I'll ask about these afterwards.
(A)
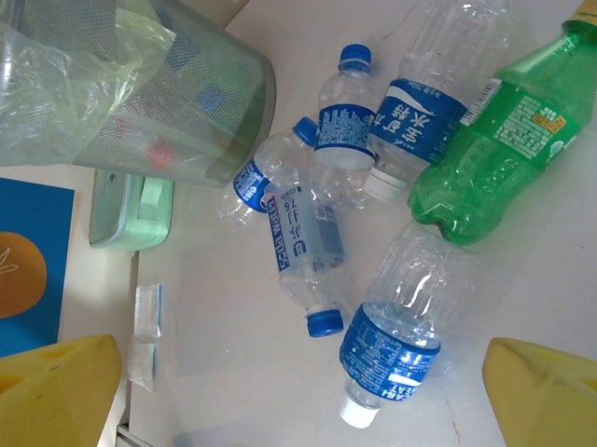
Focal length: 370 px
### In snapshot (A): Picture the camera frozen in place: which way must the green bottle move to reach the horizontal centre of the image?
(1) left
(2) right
(1)

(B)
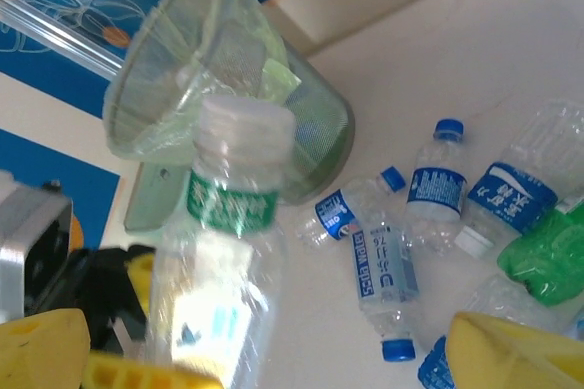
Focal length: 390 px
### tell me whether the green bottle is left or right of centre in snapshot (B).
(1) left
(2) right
(2)

